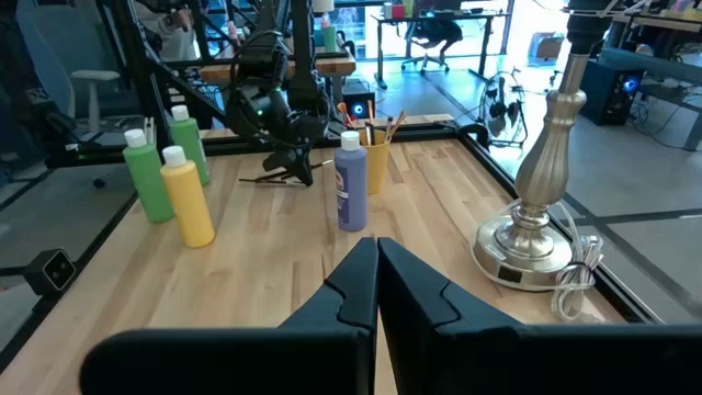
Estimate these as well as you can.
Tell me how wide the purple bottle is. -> 1.8 in
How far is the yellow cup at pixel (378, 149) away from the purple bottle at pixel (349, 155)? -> 5.0 in
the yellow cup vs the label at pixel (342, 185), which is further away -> the yellow cup
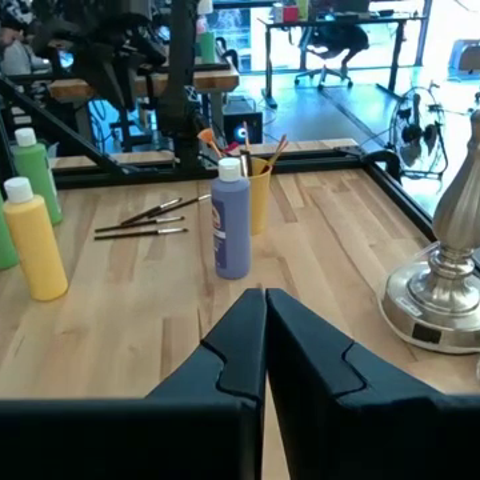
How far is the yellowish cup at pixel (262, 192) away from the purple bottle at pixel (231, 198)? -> 5.2 in
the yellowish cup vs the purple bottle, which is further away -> the yellowish cup
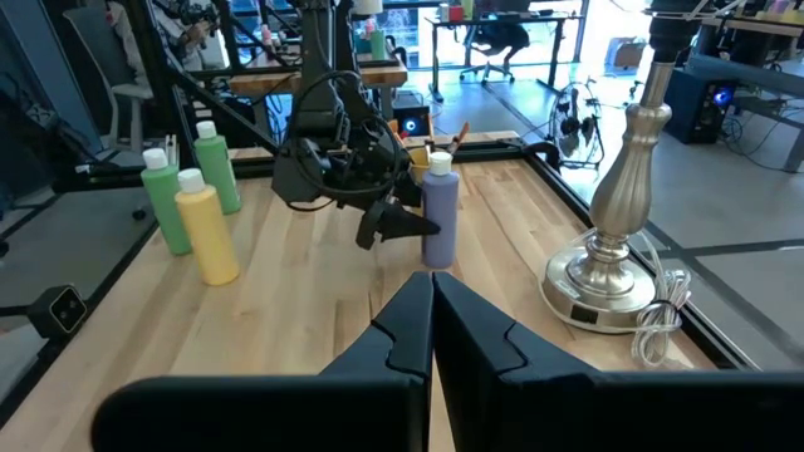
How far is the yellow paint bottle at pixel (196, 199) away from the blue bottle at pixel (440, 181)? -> 11.8 in
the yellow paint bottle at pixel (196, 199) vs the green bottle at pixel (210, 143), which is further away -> the green bottle
